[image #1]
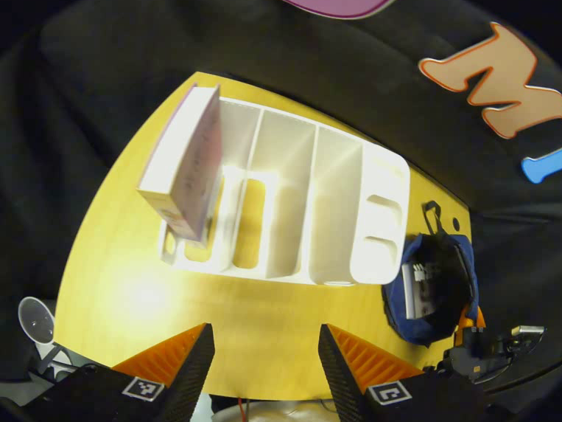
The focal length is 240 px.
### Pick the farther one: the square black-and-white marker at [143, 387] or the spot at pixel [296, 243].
The spot at pixel [296, 243]

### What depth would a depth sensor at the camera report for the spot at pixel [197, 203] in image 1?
278 mm

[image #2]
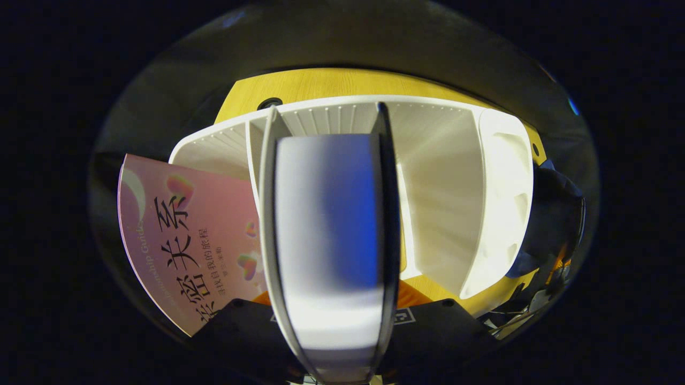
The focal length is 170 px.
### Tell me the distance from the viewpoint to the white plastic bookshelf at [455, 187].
143 mm

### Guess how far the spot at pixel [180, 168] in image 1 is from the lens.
190 mm

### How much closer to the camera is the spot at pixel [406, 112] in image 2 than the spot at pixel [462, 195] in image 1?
568 mm

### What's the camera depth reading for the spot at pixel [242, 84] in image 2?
276 mm

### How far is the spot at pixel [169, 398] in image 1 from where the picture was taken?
55 mm

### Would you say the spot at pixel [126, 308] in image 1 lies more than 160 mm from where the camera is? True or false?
True

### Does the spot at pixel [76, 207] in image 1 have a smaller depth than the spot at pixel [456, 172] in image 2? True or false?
False

